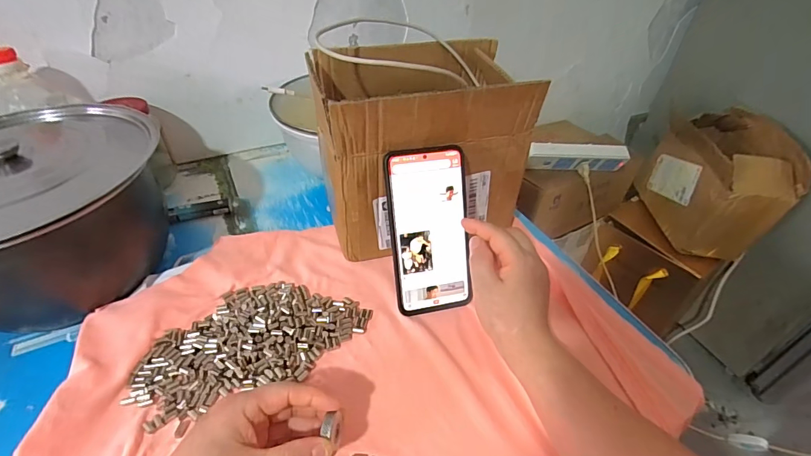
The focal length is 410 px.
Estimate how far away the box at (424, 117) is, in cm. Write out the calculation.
Edge pixels: (311, 82), (551, 82)
Physical span across the view ≈ 26.6 cm
Span in the image = 551 - 311 = 240 px
Depth = focal length * physical span / span in the image = 410 * 26.6 / 240 = 45.4 cm
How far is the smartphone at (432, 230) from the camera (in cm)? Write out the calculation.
Edge pixels: (423, 147), (433, 311)
Physical span across the view ≈ 16.0 cm
Span in the image = sqrt((433 - 423)^2 + (311 - 147)^2) = 164 px
Depth = focal length * physical span / span in the image = 410 * 16.0 / 164 = 40.0 cm
